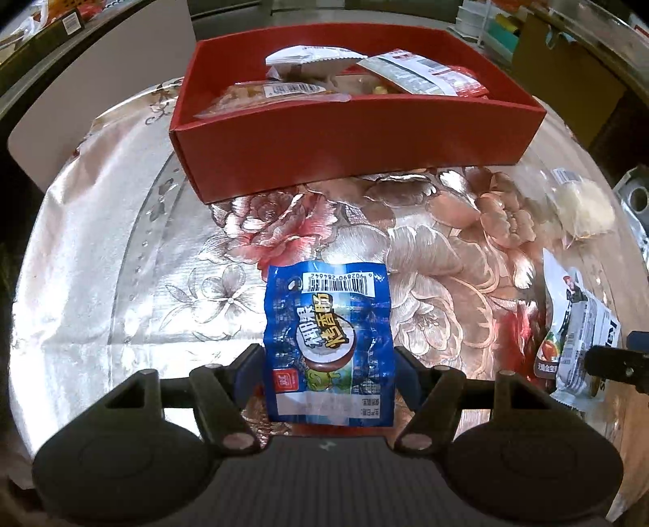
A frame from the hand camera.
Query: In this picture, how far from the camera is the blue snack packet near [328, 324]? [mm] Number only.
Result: 149
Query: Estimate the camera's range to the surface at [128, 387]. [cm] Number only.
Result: 7.5
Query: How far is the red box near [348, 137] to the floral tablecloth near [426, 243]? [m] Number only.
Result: 0.086
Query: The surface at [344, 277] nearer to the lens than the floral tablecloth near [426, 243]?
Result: Yes
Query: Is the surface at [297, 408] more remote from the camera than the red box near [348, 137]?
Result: No
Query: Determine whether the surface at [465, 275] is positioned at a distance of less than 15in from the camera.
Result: Yes
